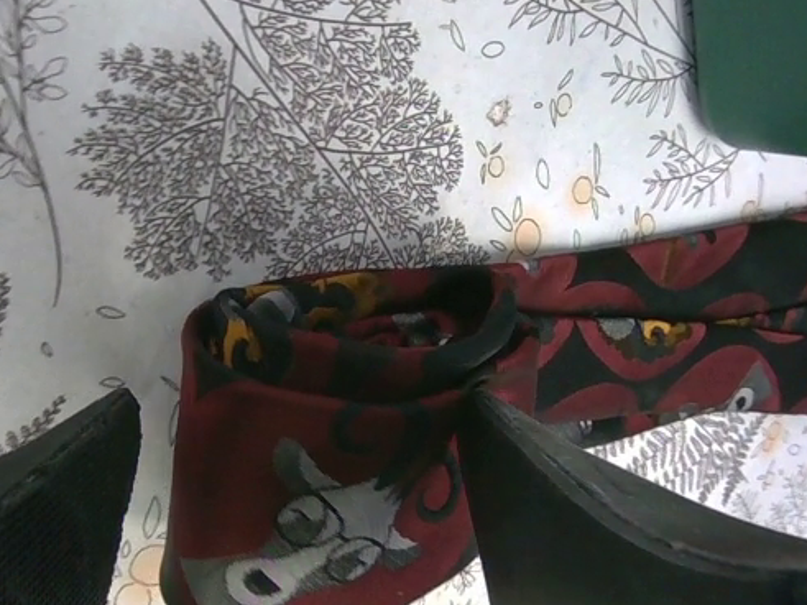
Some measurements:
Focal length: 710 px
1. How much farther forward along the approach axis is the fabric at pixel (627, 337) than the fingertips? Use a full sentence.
Looking down the gripper's axis, the fingertips are behind the fabric at pixel (627, 337) by 0.051 m.
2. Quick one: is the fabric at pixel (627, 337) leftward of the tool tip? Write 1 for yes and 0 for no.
0
